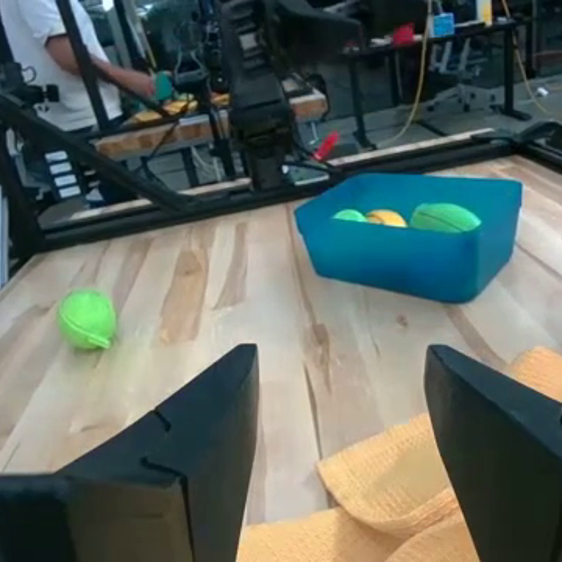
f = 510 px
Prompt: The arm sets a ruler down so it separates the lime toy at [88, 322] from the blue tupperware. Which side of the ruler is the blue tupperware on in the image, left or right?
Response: right

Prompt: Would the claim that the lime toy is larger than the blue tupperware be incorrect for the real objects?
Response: yes

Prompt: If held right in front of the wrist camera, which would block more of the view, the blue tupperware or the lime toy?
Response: the blue tupperware

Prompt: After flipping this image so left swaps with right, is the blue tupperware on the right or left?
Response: left

